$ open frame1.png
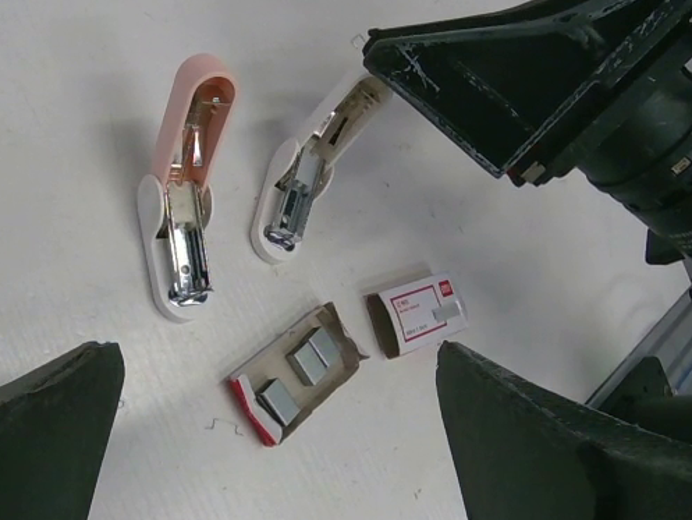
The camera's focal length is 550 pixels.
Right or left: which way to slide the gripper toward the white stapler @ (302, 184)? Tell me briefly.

My answer: right.

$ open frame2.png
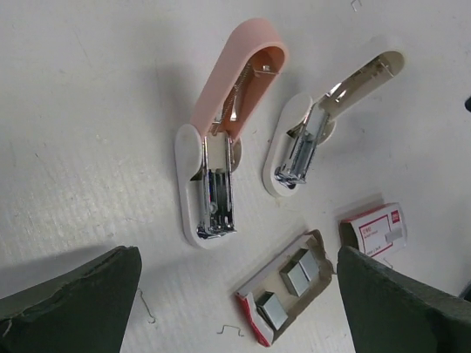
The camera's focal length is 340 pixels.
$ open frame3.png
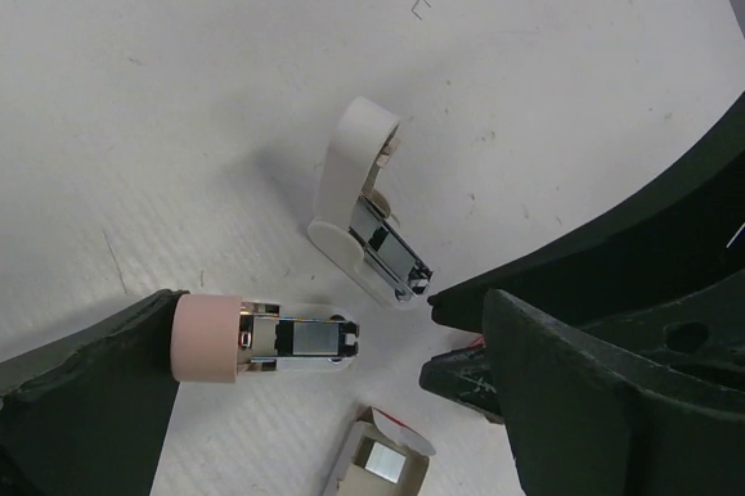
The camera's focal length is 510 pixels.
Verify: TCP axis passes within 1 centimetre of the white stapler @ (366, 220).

no

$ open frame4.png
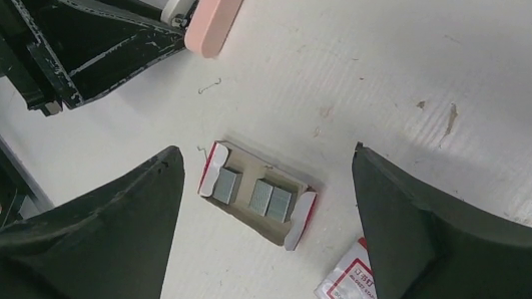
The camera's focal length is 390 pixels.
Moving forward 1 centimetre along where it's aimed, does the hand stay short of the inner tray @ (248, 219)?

yes

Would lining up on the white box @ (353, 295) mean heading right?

yes

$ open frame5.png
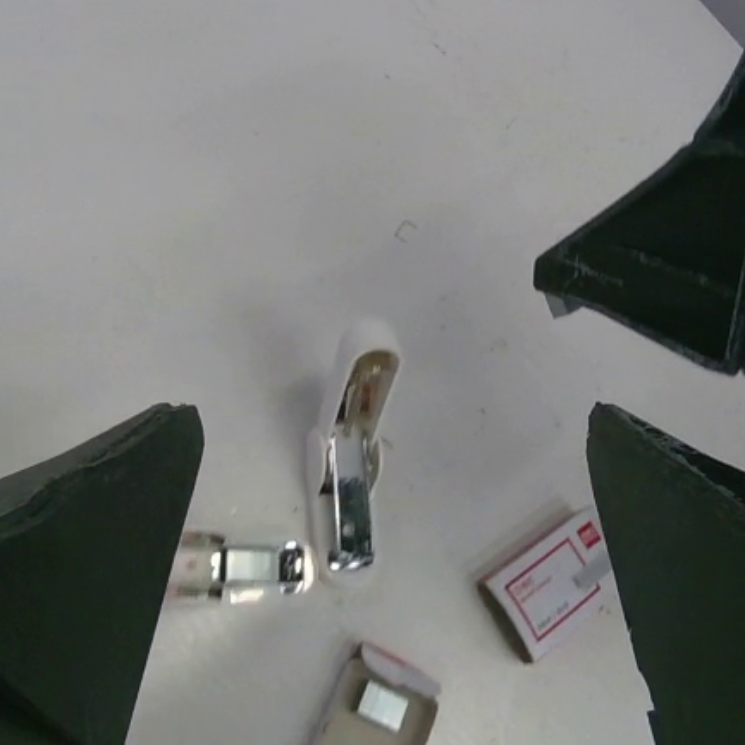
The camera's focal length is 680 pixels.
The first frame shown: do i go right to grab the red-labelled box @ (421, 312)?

yes

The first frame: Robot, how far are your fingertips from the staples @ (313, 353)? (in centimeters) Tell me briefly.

approx 13.5 centimetres

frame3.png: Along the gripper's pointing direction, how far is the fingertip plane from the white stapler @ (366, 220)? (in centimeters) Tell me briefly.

About 5.6 centimetres, forward only.

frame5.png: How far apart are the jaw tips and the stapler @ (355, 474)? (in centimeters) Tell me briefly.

13.7 centimetres.

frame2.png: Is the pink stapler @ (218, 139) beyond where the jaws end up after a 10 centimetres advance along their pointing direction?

no

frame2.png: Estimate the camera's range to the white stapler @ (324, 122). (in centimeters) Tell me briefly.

Somewhere near 21.9 centimetres.

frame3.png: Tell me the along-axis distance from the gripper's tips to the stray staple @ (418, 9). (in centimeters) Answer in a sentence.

The stray staple @ (418, 9) is 18.4 centimetres ahead.

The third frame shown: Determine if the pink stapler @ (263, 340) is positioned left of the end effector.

yes

